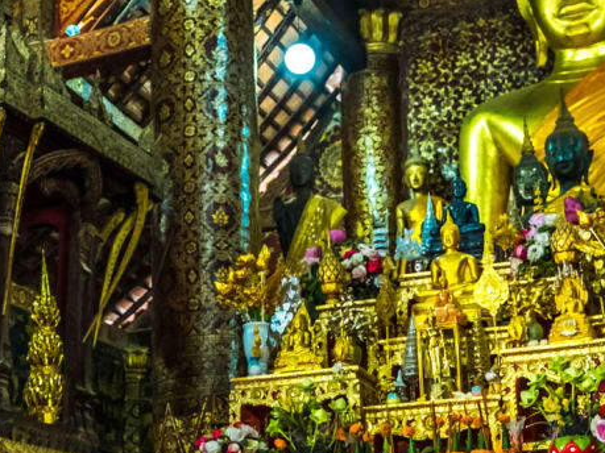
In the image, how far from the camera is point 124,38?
1028cm

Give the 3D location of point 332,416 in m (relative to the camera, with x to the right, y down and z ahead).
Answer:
(0.12, 0.78, 4.95)

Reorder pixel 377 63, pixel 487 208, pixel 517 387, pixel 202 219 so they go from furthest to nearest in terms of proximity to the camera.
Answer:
pixel 377 63
pixel 487 208
pixel 202 219
pixel 517 387

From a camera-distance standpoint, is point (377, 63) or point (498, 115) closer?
point (498, 115)

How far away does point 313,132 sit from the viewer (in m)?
14.3

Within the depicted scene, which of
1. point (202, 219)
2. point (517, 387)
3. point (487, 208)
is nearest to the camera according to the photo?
point (517, 387)

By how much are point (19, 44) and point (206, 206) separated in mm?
1620

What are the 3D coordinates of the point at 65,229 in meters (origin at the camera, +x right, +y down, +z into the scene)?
(-1.18, 0.02, 6.06)

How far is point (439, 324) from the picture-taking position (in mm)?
5382

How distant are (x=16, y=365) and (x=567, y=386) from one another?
135 inches

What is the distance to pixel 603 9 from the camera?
1066cm

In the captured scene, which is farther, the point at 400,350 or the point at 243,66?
the point at 243,66

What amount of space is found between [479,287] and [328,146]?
7.88m

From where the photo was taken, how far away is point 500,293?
5836mm

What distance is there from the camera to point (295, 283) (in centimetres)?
587

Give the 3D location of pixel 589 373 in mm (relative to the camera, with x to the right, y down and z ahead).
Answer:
(1028, 526, 4356)

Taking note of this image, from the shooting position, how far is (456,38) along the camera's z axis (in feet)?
40.6

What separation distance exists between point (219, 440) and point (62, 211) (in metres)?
1.84

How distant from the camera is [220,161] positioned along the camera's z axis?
688 centimetres

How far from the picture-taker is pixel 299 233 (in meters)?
7.75

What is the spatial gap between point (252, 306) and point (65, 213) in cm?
112

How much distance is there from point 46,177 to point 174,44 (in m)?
1.70

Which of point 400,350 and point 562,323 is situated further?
point 400,350
